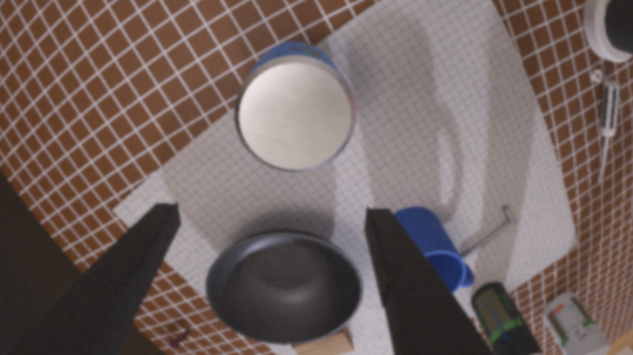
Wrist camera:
<question>Identify whichever of the can at (294,108) and the hex key at (492,235) lies farther from the camera.</question>
<answer>The hex key.</answer>
<question>Identify whichever of the nut at (596,77) and the bolt at (179,339) lies farther from the camera.</question>
<answer>The bolt.</answer>
<question>Identify whichever of the block at (326,347) and the spot at (407,228) lies farther from the camera.</question>
<answer>The block at (326,347).</answer>
<question>Identify whichever of the screwdriver at (608,115) and the spot at (7,236) lies farther from the camera.</question>
<answer>The spot at (7,236).</answer>
<question>How far from the camera would you say the spot at (422,60) is in centimeters?</question>
<answer>About 30.7cm.</answer>
<question>Who's farther from the camera here, the bowl at (284,287) or the spot at (264,135)?</question>
<answer>The bowl at (284,287).</answer>
<question>What's the spatial distance between the hex key at (492,235) and the nut at (596,77) in centimeters?</question>
<answer>About 22.3cm.</answer>
